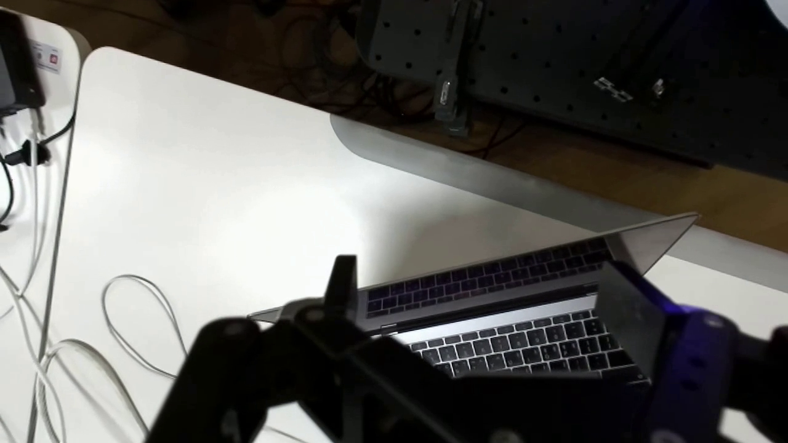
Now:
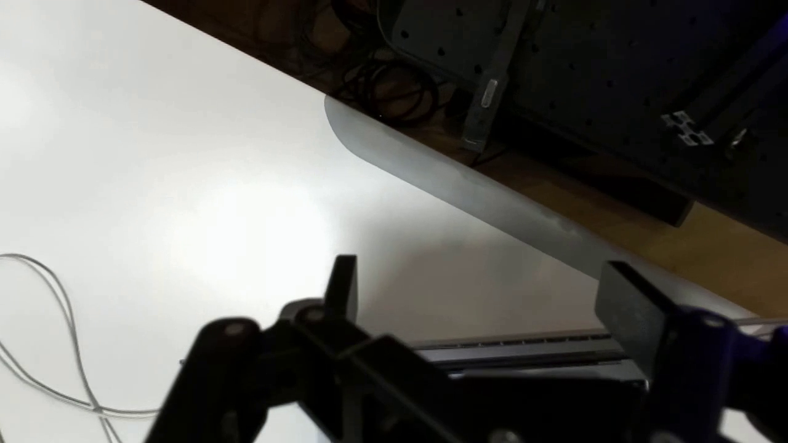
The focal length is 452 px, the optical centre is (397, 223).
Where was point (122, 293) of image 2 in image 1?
[205, 294]
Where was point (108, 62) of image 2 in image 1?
[167, 119]
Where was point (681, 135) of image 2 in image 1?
[613, 95]
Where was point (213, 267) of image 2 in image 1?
[269, 263]
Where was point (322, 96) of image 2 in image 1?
[328, 115]
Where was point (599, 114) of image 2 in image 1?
[543, 90]
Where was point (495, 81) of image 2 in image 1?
[448, 82]
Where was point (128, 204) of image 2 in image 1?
[199, 225]
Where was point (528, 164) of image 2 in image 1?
[549, 134]
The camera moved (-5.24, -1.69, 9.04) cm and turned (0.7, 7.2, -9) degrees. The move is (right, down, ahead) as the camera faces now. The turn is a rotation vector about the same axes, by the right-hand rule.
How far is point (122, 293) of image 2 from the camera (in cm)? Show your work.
Same point in image 1: (205, 294)
Lens distortion: small
Without the rotation = (205, 294) rotated by (-0.7, -7.2, 9) degrees = (123, 267)
Disparity in y = 267 − 293 = -26 px
Pixels from centre = 267 − 223 = 44 px
Depth = (focal length × move down − pixels from centre × move ahead) / disparity = (452 × (-1.69) − 44 × 9.04) / (-26) = (-763.88 − 397.76) / (-26) = -1161.64 / (-26) = 44.7 cm
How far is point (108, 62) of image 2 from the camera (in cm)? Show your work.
Same point in image 1: (167, 119)
Lens distortion: small
Without the rotation = (167, 119) rotated by (-0.7, -7.2, 9) degrees = (112, 76)
Disparity in y = 76 − 62 = 14 px
Pixels from centre = 76 − 223 = -147 px
Depth = (focal length × move down − pixels from centre × move ahead) / disparity = (452 × (-1.69) − (-147) × 9.04) / 14 = (-763.88 − (-1328.88)) / 14 = 565 / 14 = 40.4 cm
